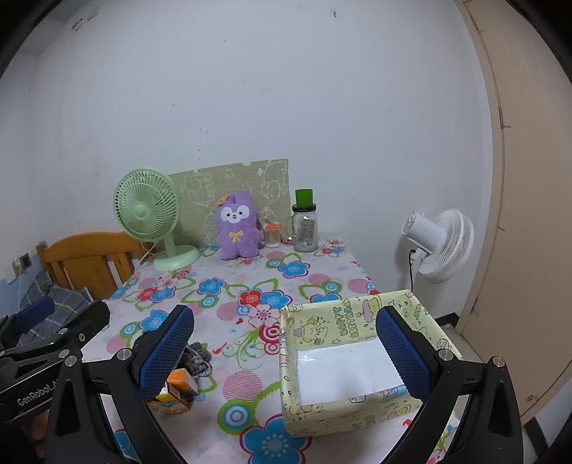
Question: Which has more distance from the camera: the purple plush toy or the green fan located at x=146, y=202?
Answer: the purple plush toy

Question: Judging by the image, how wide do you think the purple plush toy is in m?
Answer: 0.122 meters

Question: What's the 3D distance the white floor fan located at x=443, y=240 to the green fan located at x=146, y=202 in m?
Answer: 0.942 meters

